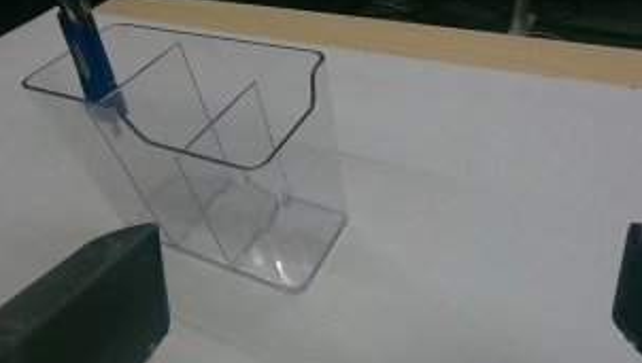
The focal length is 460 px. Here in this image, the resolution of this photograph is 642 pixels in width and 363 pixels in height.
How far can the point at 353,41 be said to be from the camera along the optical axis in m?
0.451

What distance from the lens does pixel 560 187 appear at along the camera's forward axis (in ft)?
0.831

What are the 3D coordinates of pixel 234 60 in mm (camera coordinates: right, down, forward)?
(-40, -56, 221)

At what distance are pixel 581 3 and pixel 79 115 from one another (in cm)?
193.0

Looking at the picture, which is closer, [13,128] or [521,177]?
[521,177]

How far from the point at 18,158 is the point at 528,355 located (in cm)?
36.4

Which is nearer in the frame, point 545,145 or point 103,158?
point 103,158

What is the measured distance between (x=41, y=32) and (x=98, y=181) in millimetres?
365

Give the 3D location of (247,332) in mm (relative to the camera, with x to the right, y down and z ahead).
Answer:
(-35, 72, 218)

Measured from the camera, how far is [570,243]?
8.89 inches

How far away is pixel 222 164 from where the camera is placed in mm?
175

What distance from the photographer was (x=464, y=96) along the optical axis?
32.7 centimetres

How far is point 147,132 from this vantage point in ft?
0.767

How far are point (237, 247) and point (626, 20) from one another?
5.992 feet

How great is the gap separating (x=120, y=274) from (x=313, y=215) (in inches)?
5.87

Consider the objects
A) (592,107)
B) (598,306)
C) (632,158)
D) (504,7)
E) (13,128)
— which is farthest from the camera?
(504,7)

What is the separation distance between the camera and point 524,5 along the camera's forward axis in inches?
58.47

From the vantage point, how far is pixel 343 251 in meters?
0.245

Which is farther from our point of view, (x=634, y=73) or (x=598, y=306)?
(x=634, y=73)

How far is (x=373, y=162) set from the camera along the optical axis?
0.956ft

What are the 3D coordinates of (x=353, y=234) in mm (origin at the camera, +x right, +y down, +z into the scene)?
(18, 29, 252)

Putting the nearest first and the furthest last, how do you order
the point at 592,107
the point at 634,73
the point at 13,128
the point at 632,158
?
the point at 632,158 < the point at 592,107 < the point at 634,73 < the point at 13,128

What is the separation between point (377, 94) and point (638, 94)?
0.579 feet
